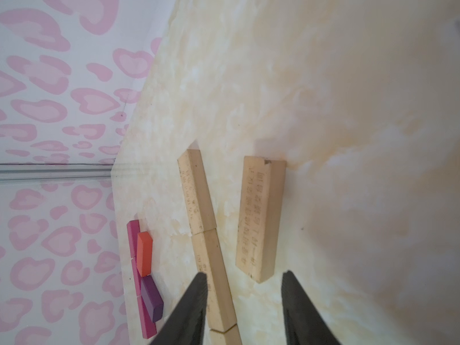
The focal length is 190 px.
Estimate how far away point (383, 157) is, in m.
0.09
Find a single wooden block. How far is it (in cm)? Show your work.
Location: (261, 218)
Opposite edges: (254, 280), (265, 159)
Span in pixels = √((265 − 254)² + (280 − 159)²) = 121 px
True span ≈ 7.5 cm
Distance from the camera = focal length × true span / span in pixels = 190 × 7.5 / 121 = 11.8 cm
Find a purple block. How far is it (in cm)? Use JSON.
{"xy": [151, 301], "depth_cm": 28.5}
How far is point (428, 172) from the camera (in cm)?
7.5
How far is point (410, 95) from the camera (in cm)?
7.9
